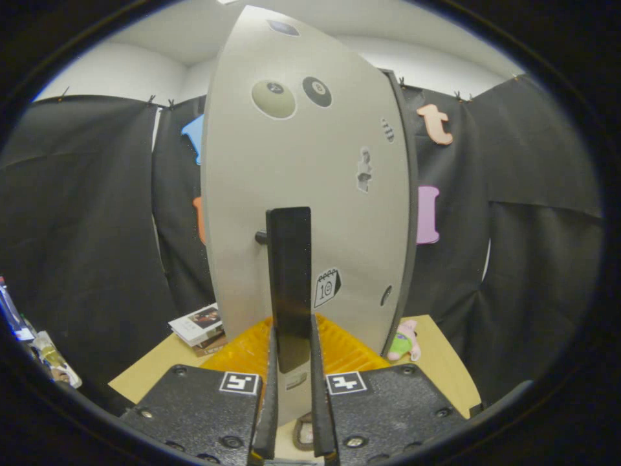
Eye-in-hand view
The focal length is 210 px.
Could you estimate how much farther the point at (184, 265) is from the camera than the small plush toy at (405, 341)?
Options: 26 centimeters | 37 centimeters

37 centimeters

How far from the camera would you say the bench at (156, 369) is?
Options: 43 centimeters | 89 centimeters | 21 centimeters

43 centimeters

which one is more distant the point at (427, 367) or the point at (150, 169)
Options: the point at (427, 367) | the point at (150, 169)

the point at (150, 169)

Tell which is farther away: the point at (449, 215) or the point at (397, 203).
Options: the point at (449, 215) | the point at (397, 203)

the point at (449, 215)

